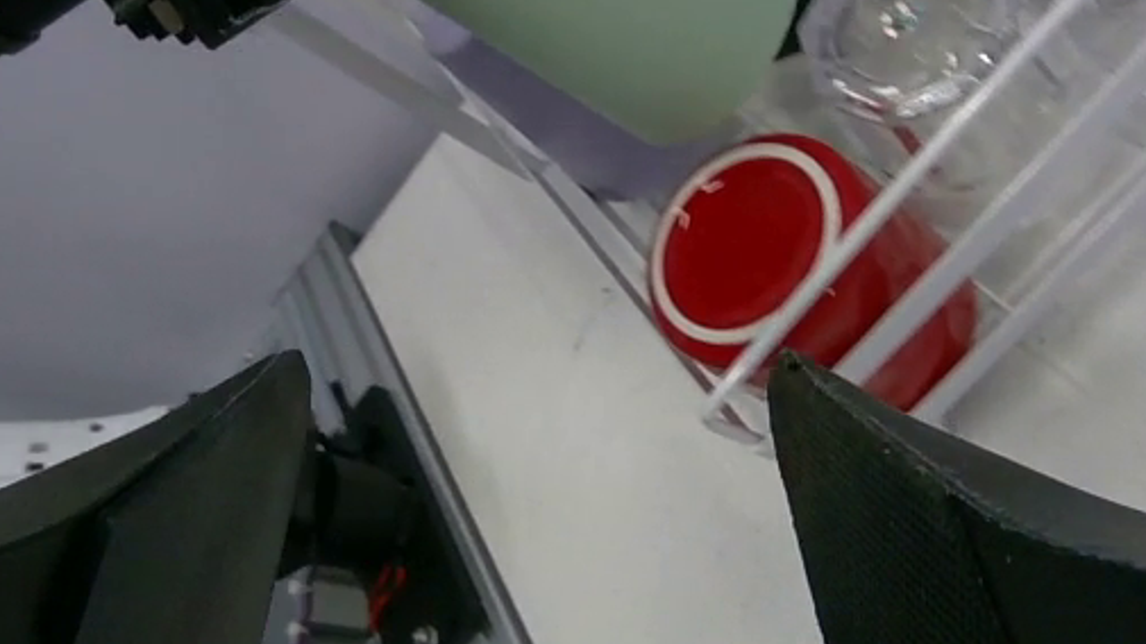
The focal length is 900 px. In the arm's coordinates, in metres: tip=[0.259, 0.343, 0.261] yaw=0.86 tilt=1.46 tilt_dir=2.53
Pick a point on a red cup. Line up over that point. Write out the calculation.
Red cup: pixel (754, 221)
Going straight down, the gripper lands at: (1035, 577)
Gap right in the image ≈ -0.020 m
Gap up in the image ≈ 0.096 m
Image right, in the arm's axes = (cos(yaw), sin(yaw)) = (cos(0.86), sin(0.86)) = (0.652, 0.758)
Image up, in the arm's axes = (-sin(yaw), cos(yaw)) = (-0.758, 0.652)
Move = gap right × image right + gap up × image up = -0.020 × (0.652, 0.758) + 0.096 × (-0.758, 0.652) = (-0.086, 0.047) m
Goal = tip + move = (0.259, 0.343) + (-0.086, 0.047) = (0.173, 0.390) m
Distance to move = √((-0.086)² + 0.047²) = 0.098 m
Lined up to begin with (within 0.02 m)? 0.098 ≥ 0.02, so no
